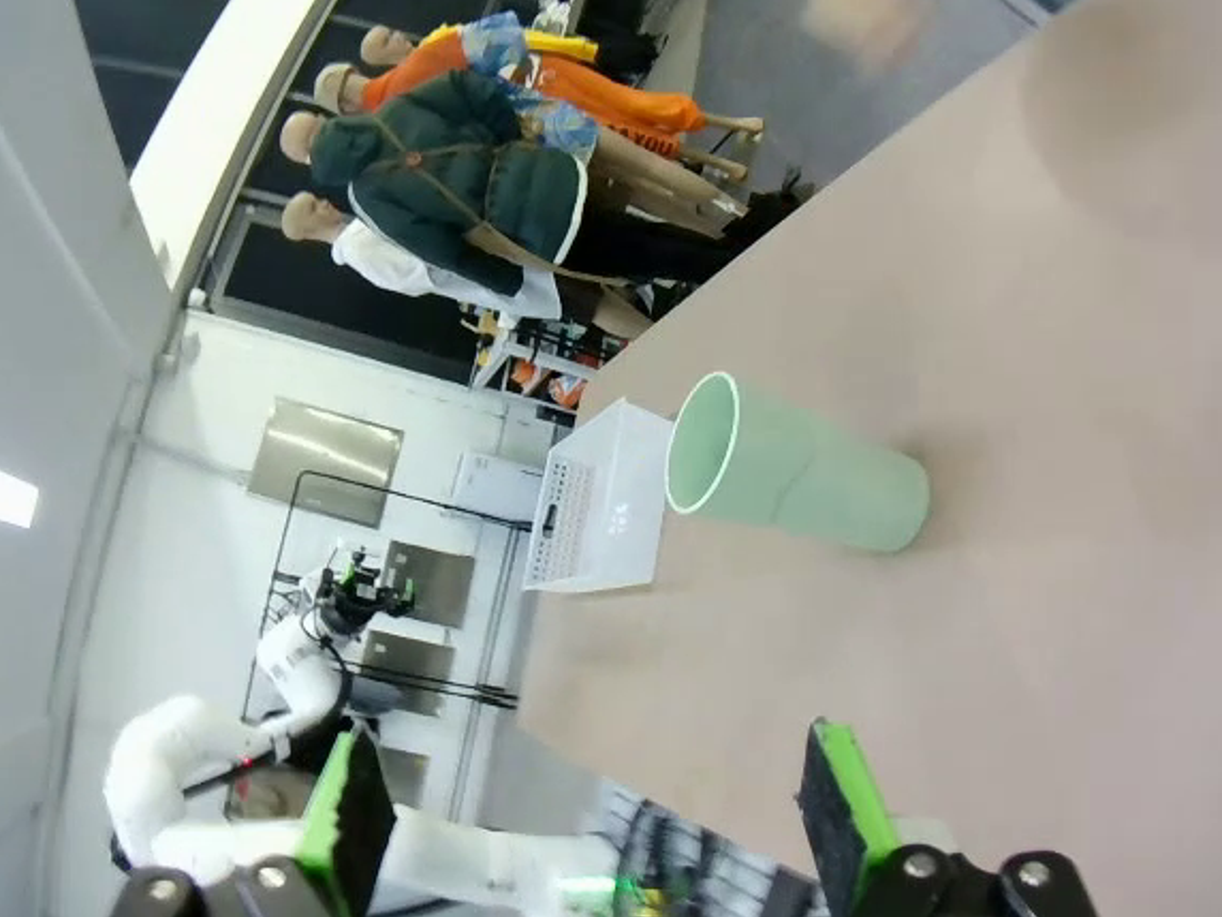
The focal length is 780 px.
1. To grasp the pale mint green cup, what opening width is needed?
From the image, the width of the pale mint green cup is estimated at 7 centimetres.
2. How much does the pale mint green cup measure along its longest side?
The actual length of the pale mint green cup is close to 17 centimetres.
